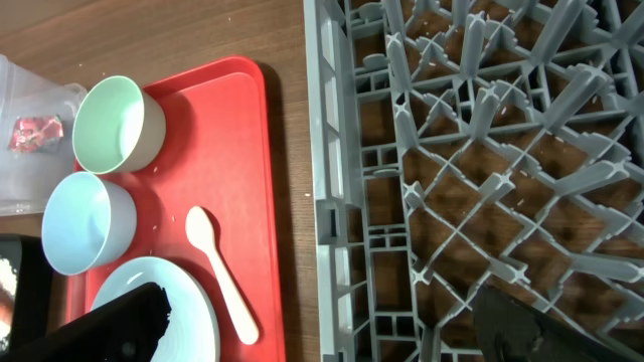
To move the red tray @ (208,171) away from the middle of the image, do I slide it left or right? left
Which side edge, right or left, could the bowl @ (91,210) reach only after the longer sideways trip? right
